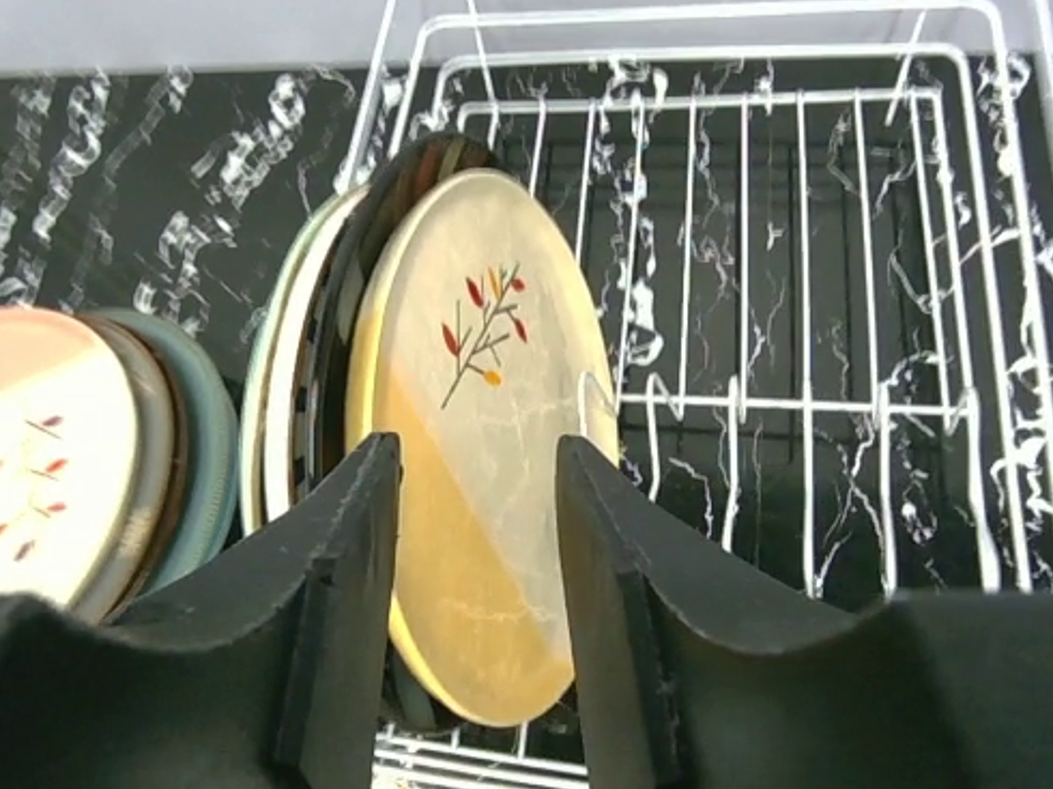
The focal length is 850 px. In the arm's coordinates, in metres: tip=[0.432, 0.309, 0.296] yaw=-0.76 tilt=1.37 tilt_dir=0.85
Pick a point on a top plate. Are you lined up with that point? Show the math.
Top plate: at (480, 332)
Where the gripper would land if it went straight down: (611, 669)
Gap right in the picture: about -0.028 m
Gap up in the picture: about 0.102 m
Picture right, in the arm's axes = (cos(yaw), sin(yaw)) = (cos(-0.76), sin(-0.76)) = (0.725, -0.689)
Picture up, in the arm's axes = (-sin(yaw), cos(yaw)) = (0.689, 0.725)
Move = gap right * picture right + gap up * picture up = -0.028 * (0.725, -0.689) + 0.102 * (0.689, 0.725) = (0.050, 0.093) m
New position = tip + move = (0.432, 0.309) + (0.050, 0.093) = (0.482, 0.402) m
Length of the move = sqrt(0.050^2 + 0.093^2) = 0.106 m
Lined up (within 0.02 m)? 0.106 >= 0.02, so no
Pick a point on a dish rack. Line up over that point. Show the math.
Dish rack: at (794, 145)
Where the gripper would land if it went straight down: (611, 669)
Gap right in the picture: about 0.130 m
Gap up in the picture: about 0.284 m
Picture right, in the arm's axes = (cos(yaw), sin(yaw)) = (cos(-0.76), sin(-0.76)) = (0.725, -0.689)
Picture up, in the arm's axes = (-sin(yaw), cos(yaw)) = (0.689, 0.725)
Move = gap right * picture right + gap up * picture up = 0.130 * (0.725, -0.689) + 0.284 * (0.689, 0.725) = (0.290, 0.116) m
New position = tip + move = (0.432, 0.309) + (0.290, 0.116) = (0.722, 0.425) m
Length of the move = sqrt(0.290^2 + 0.116^2) = 0.312 m
Lined up before the move (within 0.02 m)? 0.312 >= 0.02, so no
